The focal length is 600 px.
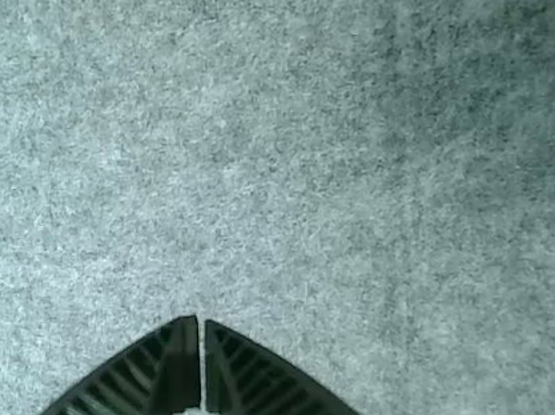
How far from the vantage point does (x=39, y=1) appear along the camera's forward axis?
0.776 ft

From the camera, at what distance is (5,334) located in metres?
0.26

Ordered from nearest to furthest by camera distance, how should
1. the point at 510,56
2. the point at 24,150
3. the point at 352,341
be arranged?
the point at 510,56 → the point at 352,341 → the point at 24,150

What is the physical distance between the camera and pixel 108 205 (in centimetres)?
24.0

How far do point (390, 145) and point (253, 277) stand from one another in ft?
0.23

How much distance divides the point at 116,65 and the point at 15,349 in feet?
0.44

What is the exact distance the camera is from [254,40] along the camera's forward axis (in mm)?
218

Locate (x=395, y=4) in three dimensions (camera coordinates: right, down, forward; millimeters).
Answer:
(39, -67, 206)

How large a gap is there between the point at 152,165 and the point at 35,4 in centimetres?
8.0

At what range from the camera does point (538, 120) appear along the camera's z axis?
0.659ft

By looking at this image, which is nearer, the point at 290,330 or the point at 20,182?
the point at 290,330

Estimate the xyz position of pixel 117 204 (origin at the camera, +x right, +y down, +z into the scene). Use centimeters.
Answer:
(-6.4, -0.1, 23.9)

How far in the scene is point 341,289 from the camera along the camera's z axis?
22.1 centimetres

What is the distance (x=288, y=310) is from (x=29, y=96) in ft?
0.45

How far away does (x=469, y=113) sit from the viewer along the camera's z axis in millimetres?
205

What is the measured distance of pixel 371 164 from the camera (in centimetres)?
21.4

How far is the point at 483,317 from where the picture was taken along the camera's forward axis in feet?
0.69

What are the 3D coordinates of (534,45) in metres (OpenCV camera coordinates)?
(0.080, -0.051, 0.199)

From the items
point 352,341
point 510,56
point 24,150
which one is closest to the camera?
point 510,56

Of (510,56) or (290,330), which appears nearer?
(510,56)

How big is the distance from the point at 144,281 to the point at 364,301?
8.8 cm

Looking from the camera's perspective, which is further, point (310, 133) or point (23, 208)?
point (23, 208)

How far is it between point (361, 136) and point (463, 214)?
0.04 m
